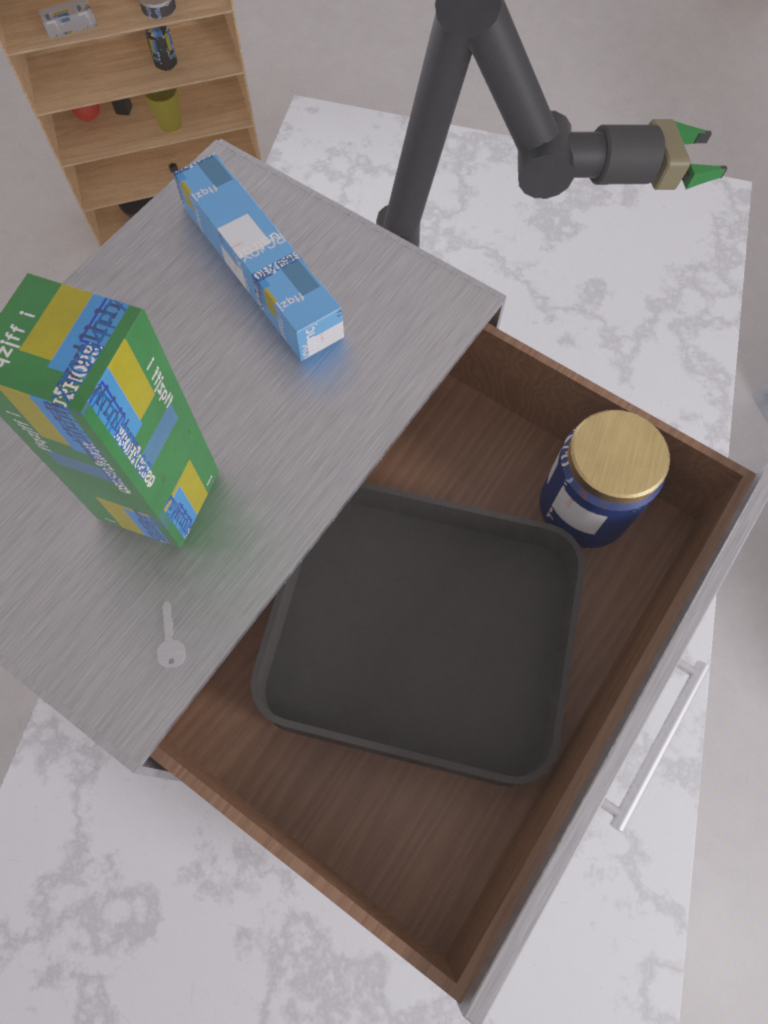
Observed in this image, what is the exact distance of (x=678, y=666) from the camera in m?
0.586

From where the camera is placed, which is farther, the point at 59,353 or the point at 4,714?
the point at 4,714

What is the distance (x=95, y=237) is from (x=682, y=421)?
6.325 feet

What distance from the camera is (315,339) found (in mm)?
599

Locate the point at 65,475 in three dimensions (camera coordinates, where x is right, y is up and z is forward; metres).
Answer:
(-0.206, 0.024, 0.479)

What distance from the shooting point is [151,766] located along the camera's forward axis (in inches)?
20.63

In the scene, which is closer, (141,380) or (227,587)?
(141,380)

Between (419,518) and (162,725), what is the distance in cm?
30.1

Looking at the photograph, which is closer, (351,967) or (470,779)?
(470,779)

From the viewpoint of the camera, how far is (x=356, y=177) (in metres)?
1.399

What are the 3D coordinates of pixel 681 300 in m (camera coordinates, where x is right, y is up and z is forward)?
(0.522, 0.371, 1.296)

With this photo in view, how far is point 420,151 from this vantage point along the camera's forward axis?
0.963 meters

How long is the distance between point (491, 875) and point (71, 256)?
2369mm

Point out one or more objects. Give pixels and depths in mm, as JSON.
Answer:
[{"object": "jar", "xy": [604, 477], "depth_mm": 588}]

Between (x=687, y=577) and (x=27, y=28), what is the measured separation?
6.755 feet

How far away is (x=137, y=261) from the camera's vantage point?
65.1cm

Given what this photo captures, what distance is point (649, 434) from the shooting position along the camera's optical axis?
60.3 centimetres

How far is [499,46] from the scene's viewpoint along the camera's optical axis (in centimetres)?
81.6
